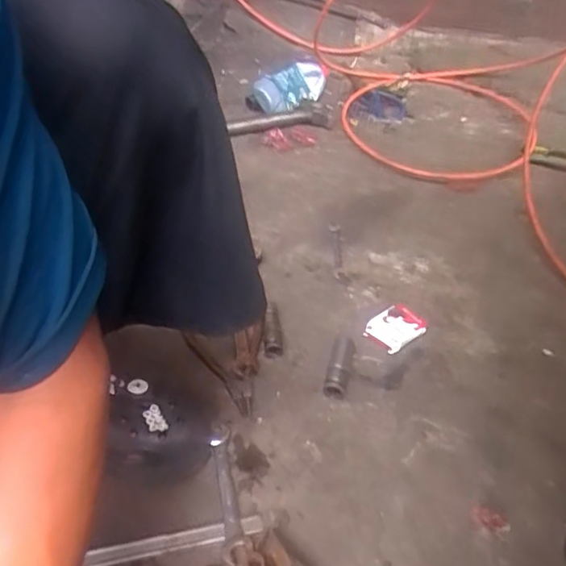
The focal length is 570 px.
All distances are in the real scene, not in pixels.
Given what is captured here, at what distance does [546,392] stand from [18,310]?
606 millimetres

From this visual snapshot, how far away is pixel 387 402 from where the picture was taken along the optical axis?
0.646 metres

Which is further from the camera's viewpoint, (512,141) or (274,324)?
(512,141)

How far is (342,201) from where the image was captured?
0.947 metres

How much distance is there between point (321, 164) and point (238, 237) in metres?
0.693

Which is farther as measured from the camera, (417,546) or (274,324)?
(274,324)

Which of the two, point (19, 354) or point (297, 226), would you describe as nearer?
point (19, 354)

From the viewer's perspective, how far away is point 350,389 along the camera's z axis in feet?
2.143

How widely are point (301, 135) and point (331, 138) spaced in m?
0.059

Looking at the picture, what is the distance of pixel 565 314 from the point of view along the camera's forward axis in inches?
29.56

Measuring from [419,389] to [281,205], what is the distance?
392 mm

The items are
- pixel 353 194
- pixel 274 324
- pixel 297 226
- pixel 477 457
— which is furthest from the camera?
pixel 353 194

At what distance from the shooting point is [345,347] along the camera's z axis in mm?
670

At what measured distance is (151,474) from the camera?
546mm

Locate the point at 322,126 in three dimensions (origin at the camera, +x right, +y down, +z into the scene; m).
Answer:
(0.077, -0.304, 1.100)

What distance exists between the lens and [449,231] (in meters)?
0.896

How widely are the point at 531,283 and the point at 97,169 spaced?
66.3cm

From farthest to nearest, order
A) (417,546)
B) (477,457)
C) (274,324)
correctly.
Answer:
(274,324) > (477,457) > (417,546)

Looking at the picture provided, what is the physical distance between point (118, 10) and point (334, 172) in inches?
30.20

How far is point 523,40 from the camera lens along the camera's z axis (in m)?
1.190

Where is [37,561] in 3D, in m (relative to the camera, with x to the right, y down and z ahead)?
(-0.118, 0.134, 0.272)

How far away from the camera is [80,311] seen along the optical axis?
0.284 m

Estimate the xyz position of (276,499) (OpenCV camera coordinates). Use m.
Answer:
(-0.006, 0.212, 0.555)
